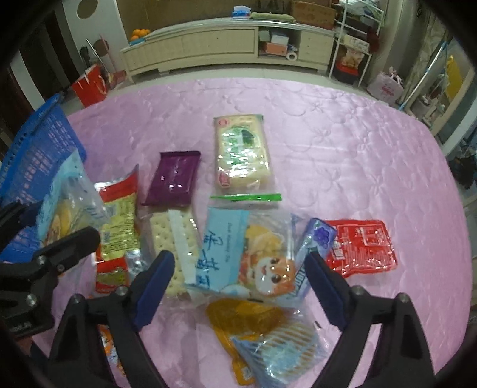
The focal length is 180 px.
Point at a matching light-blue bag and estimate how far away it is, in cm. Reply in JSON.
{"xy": [238, 254], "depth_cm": 11.9}
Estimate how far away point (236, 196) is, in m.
0.174
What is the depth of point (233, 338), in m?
0.108
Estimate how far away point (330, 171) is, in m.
0.194
